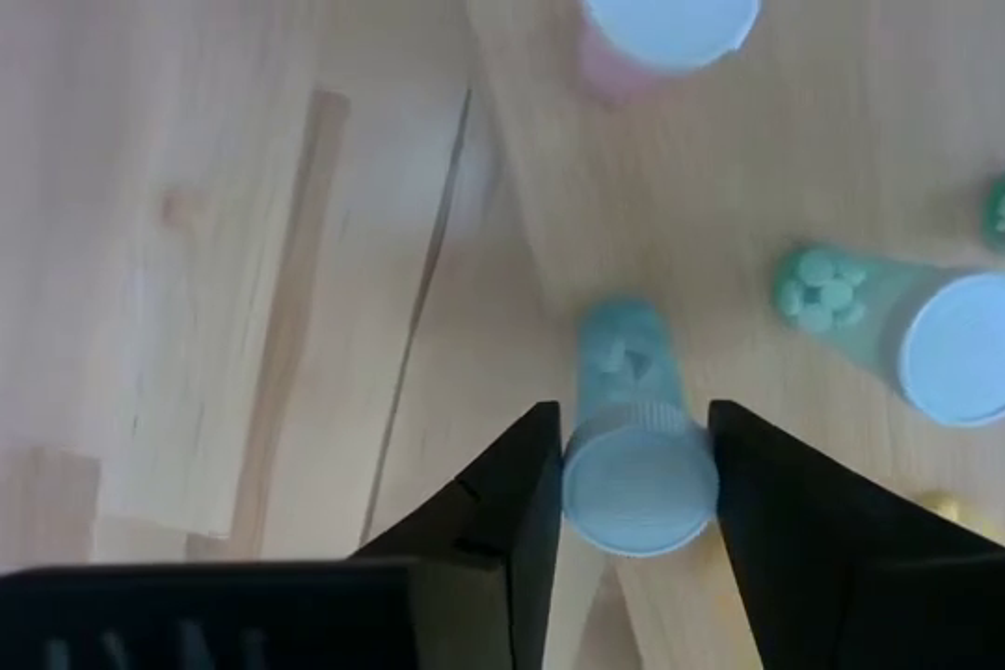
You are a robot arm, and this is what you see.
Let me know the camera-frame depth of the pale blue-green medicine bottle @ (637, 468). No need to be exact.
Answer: 10 centimeters.
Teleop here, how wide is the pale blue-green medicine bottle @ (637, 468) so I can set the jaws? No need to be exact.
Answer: 2 centimeters.
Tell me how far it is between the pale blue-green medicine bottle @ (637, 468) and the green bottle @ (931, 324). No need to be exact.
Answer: 5 centimeters.
